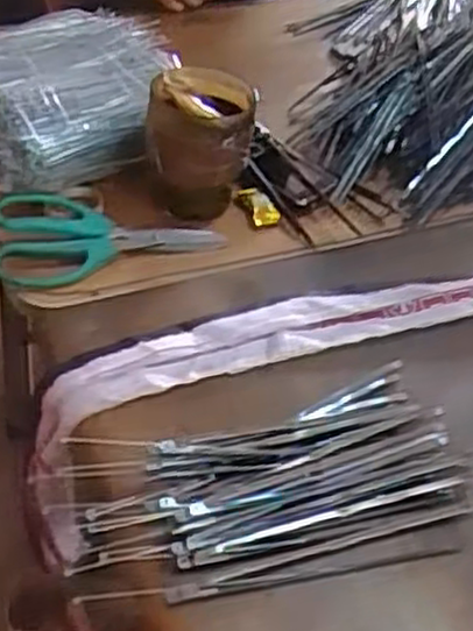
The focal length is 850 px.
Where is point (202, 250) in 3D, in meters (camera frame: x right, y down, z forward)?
(-0.028, -0.053, 0.695)

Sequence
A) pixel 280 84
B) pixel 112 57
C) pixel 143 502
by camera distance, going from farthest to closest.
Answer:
pixel 280 84 → pixel 112 57 → pixel 143 502

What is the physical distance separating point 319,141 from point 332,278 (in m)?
0.215

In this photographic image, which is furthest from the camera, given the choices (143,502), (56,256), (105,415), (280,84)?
(280,84)

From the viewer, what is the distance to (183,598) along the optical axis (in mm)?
466

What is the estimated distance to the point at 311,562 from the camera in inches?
19.38

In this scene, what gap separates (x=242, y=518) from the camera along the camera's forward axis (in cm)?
49.5

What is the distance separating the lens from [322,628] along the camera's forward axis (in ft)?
1.532

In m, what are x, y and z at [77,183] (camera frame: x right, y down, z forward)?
(-0.134, -0.111, 0.707)

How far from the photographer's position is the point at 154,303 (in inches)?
24.84

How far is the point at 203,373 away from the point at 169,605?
16.6 centimetres

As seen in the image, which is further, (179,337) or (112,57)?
(112,57)

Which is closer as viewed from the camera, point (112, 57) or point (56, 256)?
point (56, 256)

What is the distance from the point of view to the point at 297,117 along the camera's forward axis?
2.855ft

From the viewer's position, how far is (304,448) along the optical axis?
1.764 feet

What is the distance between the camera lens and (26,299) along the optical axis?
0.633 meters

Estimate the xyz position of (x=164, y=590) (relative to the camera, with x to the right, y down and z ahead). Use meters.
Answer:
(-0.038, 0.145, 0.466)

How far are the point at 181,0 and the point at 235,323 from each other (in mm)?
573

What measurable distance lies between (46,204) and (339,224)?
25.9 centimetres

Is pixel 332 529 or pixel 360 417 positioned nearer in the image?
pixel 332 529

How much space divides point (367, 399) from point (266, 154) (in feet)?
0.970

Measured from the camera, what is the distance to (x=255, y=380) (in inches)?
23.12
